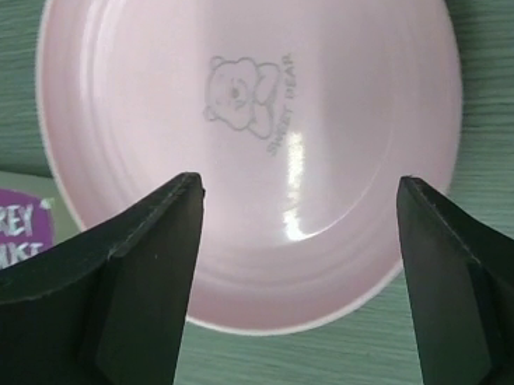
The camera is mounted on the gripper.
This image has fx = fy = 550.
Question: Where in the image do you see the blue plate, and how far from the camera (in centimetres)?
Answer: There isn't a blue plate in this view.

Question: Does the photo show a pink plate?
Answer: Yes

